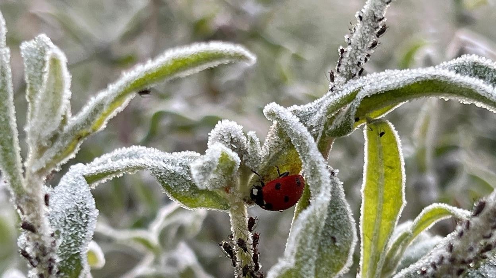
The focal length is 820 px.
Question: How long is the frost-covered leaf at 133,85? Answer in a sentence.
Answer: It's 2.9 cm long.

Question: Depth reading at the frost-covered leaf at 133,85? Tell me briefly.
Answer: Estimated at 10.1 cm.

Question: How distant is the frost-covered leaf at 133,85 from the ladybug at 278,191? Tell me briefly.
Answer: ~2.2 cm

